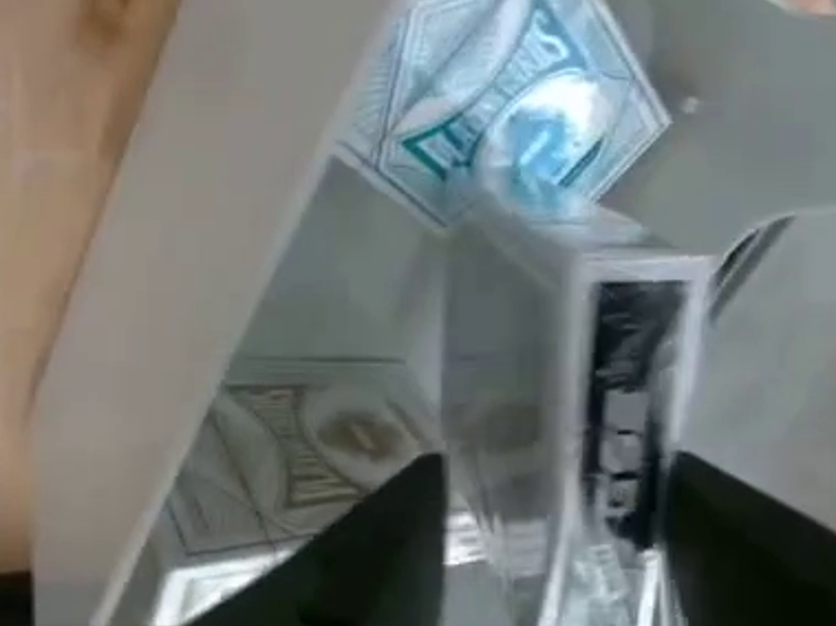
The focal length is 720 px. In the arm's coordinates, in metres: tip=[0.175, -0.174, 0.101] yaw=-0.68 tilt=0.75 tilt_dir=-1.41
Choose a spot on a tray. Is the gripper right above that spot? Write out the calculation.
Tray: at (215, 236)
Going straight down, the gripper lands at: (548, 475)
Error right in the picture ≈ -0.028 m
Error up in the picture ≈ 0.030 m
Picture right, in the arm's axes = (cos(yaw), sin(yaw)) = (cos(-0.68), sin(-0.68)) = (0.778, -0.629)
Picture up, in the arm's axes = (-sin(yaw), cos(yaw)) = (0.629, 0.778)
Move = error right × picture right + error up × picture up = -0.028 × (0.778, -0.629) + 0.030 × (0.629, 0.778) = (-0.003, 0.041) m
Target = tip + move = (0.175, -0.174) + (-0.003, 0.041) = (0.172, -0.133) m
Length of the move = √((-0.003)² + 0.041²) = 0.041 m
Lined up (within 0.02 m)? 0.041 ≥ 0.02, so no
